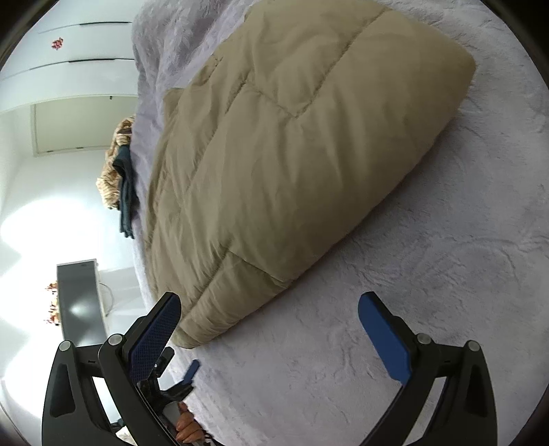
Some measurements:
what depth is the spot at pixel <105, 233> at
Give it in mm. 1601 millimetres
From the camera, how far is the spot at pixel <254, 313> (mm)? 223 millimetres
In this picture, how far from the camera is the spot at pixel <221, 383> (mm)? 333 millimetres
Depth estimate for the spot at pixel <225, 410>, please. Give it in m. 0.352 metres
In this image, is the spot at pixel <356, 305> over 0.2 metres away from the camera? no
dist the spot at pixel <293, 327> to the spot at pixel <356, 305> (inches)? 2.8 inches
